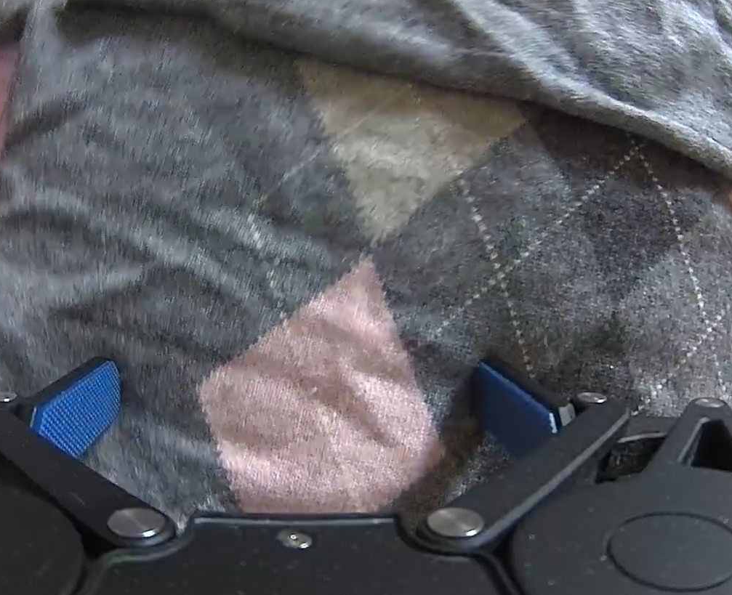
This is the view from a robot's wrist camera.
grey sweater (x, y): (221,169)
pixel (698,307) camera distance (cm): 14.8
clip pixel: no clip in view
